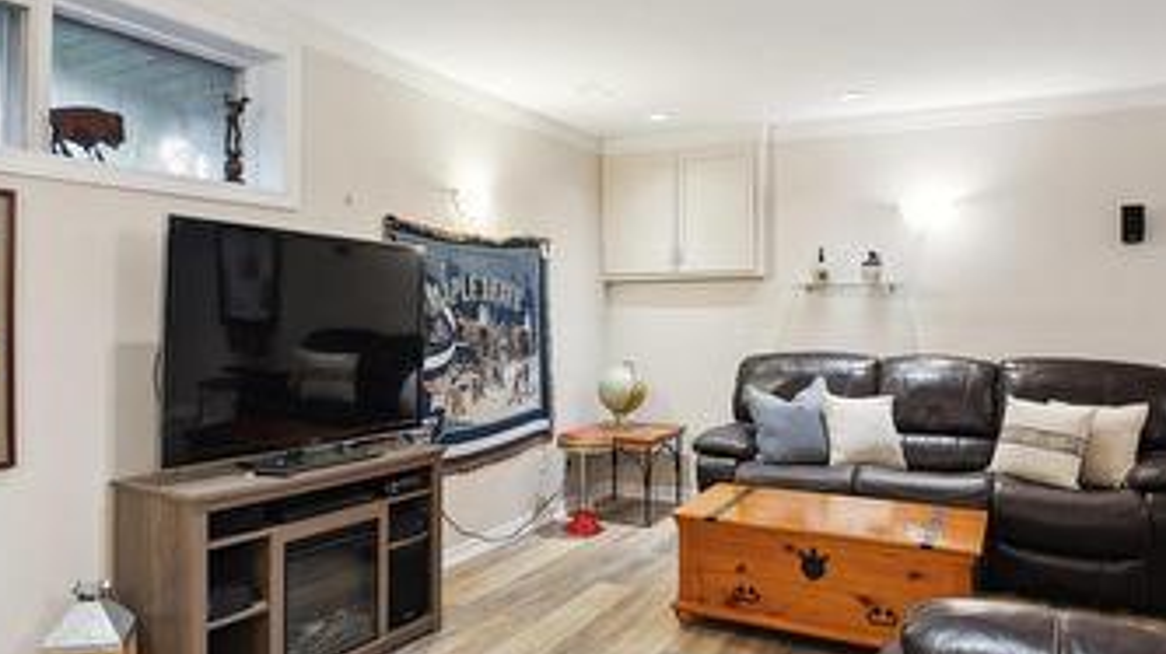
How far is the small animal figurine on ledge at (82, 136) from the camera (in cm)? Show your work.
Edges: (48, 126), (127, 137)
Actual size ~ 24.7 cm
Size in the image = sqrt((127 - 48)**2 + (137 - 126)**2) = 80 px
Focal length ~ 870 px
Depth = focal length * actual size / size in the image = 870 * 24.7 / 80 = 268.6 cm
